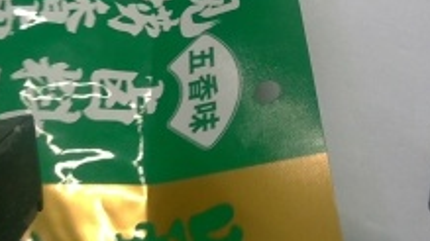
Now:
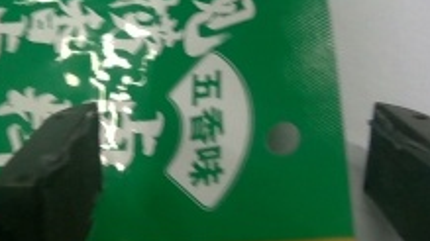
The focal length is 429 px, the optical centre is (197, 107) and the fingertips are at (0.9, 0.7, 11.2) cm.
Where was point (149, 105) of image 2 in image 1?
[151, 74]
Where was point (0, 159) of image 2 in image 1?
[18, 115]
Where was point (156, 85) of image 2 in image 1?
[156, 59]
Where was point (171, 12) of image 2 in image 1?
[167, 5]
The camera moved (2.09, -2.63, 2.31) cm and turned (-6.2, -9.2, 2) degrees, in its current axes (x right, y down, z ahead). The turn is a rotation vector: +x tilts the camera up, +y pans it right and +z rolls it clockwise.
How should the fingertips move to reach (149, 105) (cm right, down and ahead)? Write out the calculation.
Same point in image 1: (151, 74)
Lens distortion: small
Without the rotation = (151, 74) rotated by (6.2, 9.2, -2) degrees = (218, 27)
Parallax in y = 27 - 105 = -78 px
Pixels from centre = 27 - 107 = -80 px
Depth = (focal length * move down - pixels from centre * move ahead) / parallax = (429 * (-2.63) - (-80) * 2.31) / (-78) = (-1128.27 - (-184.8)) / (-78) = -943.47 / (-78) = 12.1 cm
Right of the camera = (x - centre x) * depth / focal length = (149 - 197) * 12.1 / 429 = -1.4 cm
Down from the camera = (y - centre y) * depth / focal length = (105 - 107) * 12.1 / 429 = -0.1 cm
From the fingertips = (right, down, depth) - fingertips = (-1.4, -0.1, 12.1) - (0.9, 0.7, 11.2) = (-2.3, -0.8, 0.9) cm
Is that point where the fingertips would close? maybe
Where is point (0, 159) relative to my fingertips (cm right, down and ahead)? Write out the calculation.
Same point in image 1: (18, 115)
Lens distortion: small
Without the rotation = (18, 115) rotated by (6.2, 9.2, -2) degrees = (94, 74)
Parallax in x = 94 - 0 = 94 px
Pixels from centre = 94 - 197 = -103 px
Depth = (focal length * move right - pixels from centre * move ahead) / parallax = (429 * 2.09 - (-103) * 2.31) / 94 = (896.61 - (-237.93)) / 94 = 1134.54 / 94 = 12.1 cm
Right of the camera = (x - centre x) * depth / focal length = (0 - 197) * 12.1 / 429 = -5.6 cm
Down from the camera = (y - centre y) * depth / focal length = (159 - 107) * 12.1 / 429 = 1.5 cm
From the fingertips = (right, down, depth) - fingertips = (-5.6, 1.5, 12.1) - (0.9, 0.7, 11.2) = (-6.5, 0.8, 0.9) cm
Is that point where the fingertips would close? no
